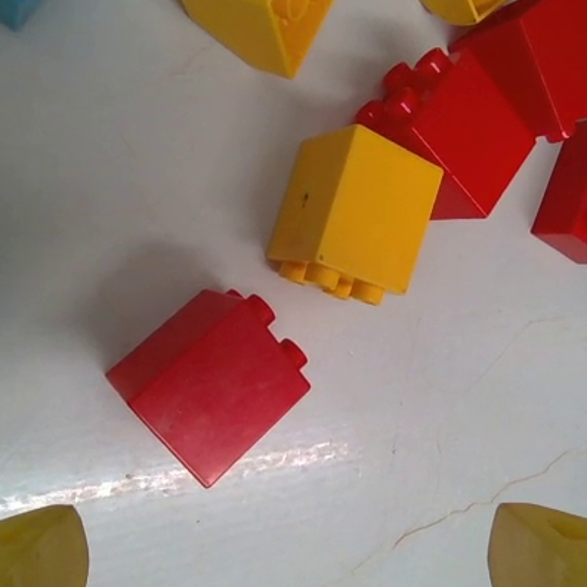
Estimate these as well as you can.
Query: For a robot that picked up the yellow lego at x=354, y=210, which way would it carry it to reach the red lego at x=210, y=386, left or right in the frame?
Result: left
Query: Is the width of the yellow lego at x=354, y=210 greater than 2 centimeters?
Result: yes
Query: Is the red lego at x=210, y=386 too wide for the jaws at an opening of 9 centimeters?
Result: no
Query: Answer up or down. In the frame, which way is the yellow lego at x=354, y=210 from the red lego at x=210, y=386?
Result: up
